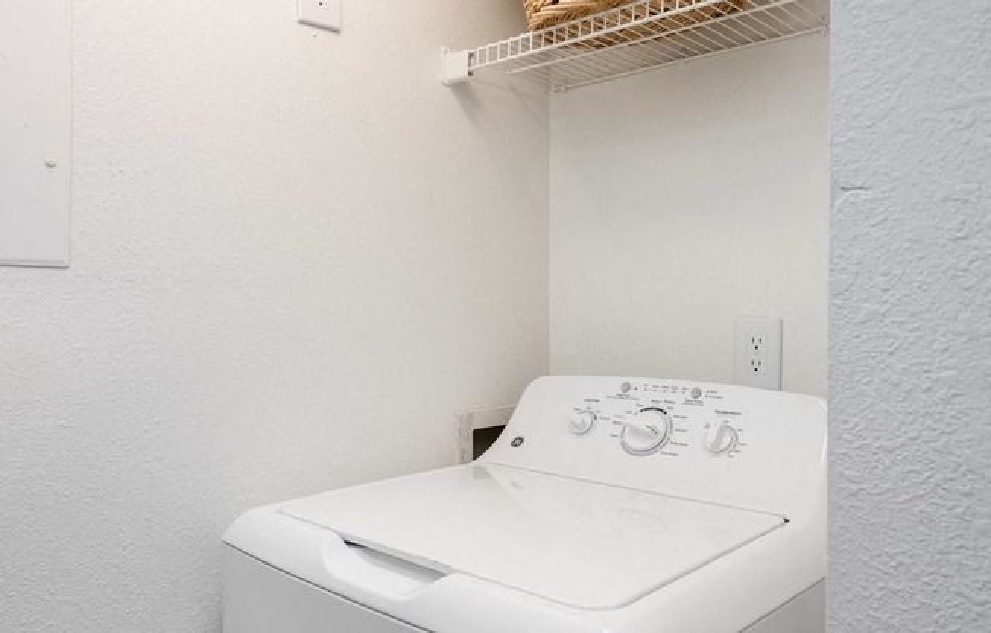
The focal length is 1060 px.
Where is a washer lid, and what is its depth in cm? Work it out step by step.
Location: (535, 528)
Edge pixels: (280, 510), (782, 524)
Span in pixels = √((782 - 280)² + (524 - 510)²) = 502 px
Real span ≈ 65.0 cm
Distance = focal length · real span / span in pixels = 1060 · 65.0 / 502 = 137.3 cm
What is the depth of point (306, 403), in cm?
161.3
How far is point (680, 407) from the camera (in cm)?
163.6
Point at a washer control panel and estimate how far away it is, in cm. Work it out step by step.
Location: (672, 437)
Edge pixels: (508, 425), (824, 452)
Span in pixels = √((824 - 508)² + (452 - 425)²) = 317 px
Real span ≈ 48.2 cm
Distance = focal length · real span / span in pixels = 1060 · 48.2 / 317 = 161.2 cm
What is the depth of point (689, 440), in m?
1.594
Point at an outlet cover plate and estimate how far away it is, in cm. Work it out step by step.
Location: (759, 352)
Edge pixels: (757, 317), (760, 387)
Span in pixels = √((760 - 757)² + (387 - 317)²) = 70 px
Real span ≈ 11.7 cm
Distance = focal length · real span / span in pixels = 1060 · 11.7 / 70 = 177.2 cm
